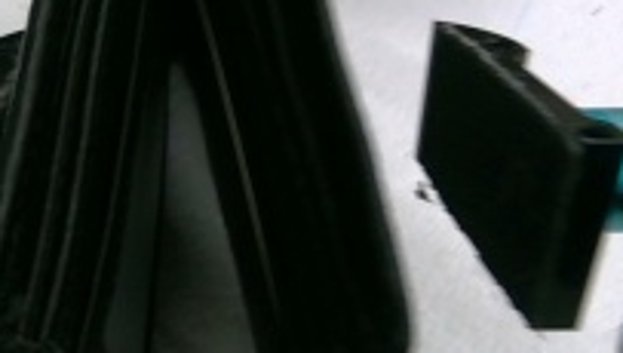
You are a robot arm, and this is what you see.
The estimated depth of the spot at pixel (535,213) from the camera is 93 mm.
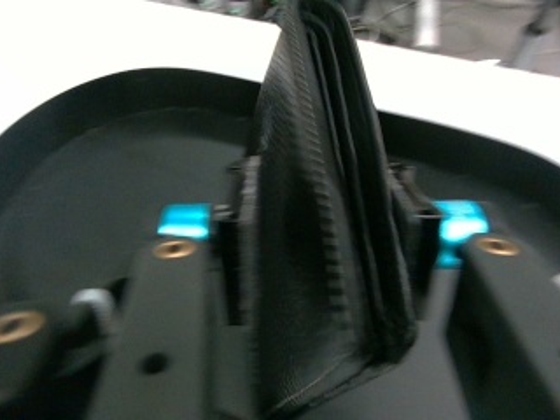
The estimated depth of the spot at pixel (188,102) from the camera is 226 mm.
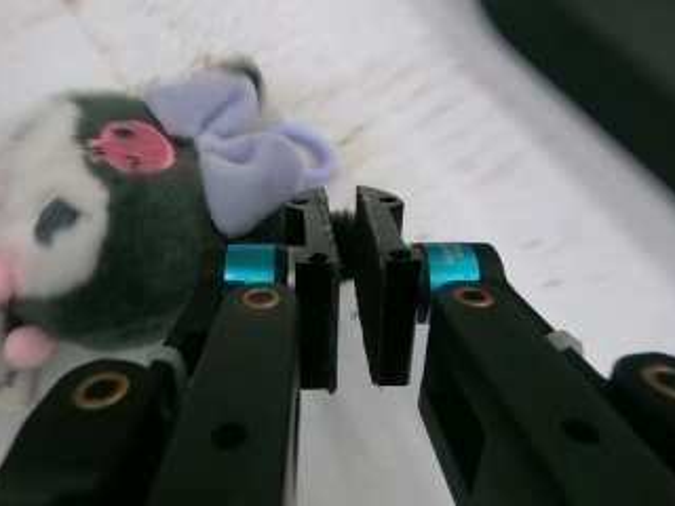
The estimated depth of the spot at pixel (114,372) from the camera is 61 mm.
